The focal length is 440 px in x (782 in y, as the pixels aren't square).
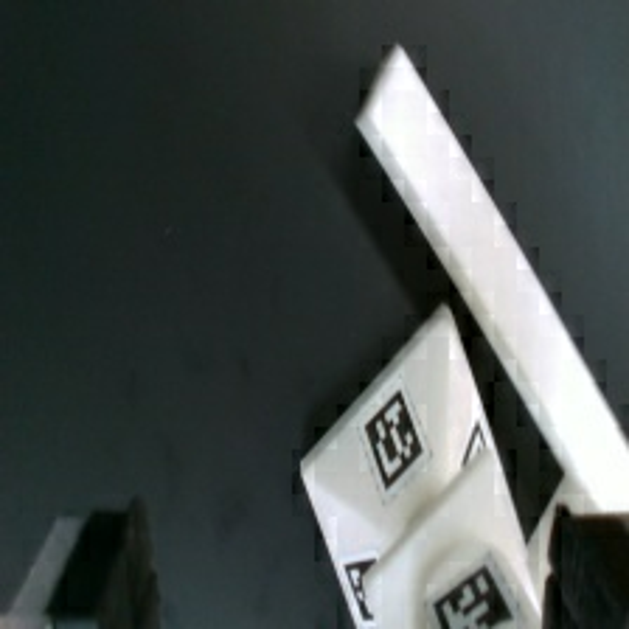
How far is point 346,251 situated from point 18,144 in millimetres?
154

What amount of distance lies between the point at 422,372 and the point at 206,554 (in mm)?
121

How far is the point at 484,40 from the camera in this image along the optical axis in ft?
0.710

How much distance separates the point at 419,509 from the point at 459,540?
0.035 m

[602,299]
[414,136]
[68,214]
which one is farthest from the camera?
[602,299]

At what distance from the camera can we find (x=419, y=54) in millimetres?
214

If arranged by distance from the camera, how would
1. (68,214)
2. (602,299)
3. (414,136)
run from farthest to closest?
(602,299)
(68,214)
(414,136)

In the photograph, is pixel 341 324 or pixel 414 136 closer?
pixel 414 136

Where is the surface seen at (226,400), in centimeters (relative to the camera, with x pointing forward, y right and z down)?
(22.1, -4.6, 2.5)

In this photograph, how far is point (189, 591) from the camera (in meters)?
0.228

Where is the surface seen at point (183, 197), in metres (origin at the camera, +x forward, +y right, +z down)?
(0.211, -0.064, -0.030)

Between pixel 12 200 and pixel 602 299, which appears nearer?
pixel 12 200

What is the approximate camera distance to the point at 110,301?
0.697 feet

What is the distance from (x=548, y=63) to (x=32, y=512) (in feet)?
0.930

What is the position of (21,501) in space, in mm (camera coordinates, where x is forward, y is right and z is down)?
(218, -146, 53)

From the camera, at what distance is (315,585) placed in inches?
9.20

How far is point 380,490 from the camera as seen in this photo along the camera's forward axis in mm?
209

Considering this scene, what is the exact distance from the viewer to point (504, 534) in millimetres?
166

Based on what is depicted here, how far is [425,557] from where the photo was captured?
166 millimetres

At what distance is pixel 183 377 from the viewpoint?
0.716 ft

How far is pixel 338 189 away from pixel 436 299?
0.059m

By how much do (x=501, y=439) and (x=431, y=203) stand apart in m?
0.092

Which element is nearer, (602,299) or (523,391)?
(523,391)
